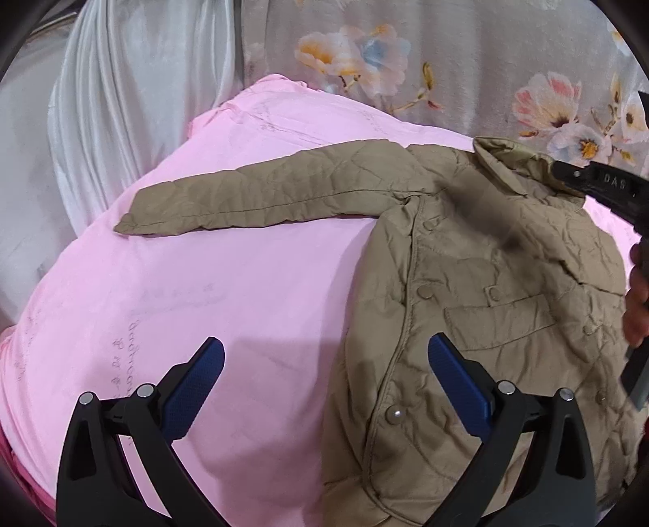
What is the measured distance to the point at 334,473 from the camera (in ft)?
0.34

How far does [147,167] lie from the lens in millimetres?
346

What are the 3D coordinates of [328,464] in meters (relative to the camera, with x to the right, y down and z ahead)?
(0.003, 0.115, 0.109)

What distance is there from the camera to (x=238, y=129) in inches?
14.89

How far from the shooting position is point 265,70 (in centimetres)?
52.1

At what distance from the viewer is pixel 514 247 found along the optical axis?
21.6 cm

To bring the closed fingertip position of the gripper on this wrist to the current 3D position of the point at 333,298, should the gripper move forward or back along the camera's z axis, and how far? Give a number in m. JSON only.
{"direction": "forward", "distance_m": 0.069}

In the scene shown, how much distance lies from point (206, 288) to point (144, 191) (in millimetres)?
218

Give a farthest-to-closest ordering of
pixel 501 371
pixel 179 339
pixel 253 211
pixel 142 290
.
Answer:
pixel 253 211 → pixel 142 290 → pixel 179 339 → pixel 501 371

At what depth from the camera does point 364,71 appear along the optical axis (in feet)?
1.52

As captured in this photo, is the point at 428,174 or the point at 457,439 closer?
the point at 457,439

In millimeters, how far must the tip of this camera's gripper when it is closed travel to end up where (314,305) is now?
66

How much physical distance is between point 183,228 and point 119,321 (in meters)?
0.13

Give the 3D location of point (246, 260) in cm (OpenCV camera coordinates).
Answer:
(-7.2, -0.4, 22.6)

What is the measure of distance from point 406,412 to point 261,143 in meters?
0.40

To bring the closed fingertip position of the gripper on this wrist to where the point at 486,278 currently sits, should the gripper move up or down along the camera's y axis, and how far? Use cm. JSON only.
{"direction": "up", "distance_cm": 2.2}

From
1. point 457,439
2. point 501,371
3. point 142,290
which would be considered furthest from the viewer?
point 142,290

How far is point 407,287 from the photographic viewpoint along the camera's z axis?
0.18 meters

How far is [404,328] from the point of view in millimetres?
153

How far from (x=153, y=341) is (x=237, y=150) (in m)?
0.31

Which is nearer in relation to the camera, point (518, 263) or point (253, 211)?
point (518, 263)

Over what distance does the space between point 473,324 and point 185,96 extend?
0.58 meters

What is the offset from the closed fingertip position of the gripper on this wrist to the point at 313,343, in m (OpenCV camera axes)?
(-0.007, 0.023, 0.044)

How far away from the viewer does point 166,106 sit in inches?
12.81

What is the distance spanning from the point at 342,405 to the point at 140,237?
28.2cm

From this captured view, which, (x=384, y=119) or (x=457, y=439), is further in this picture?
(x=384, y=119)

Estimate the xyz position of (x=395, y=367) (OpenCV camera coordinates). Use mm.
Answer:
(43, 62, 136)
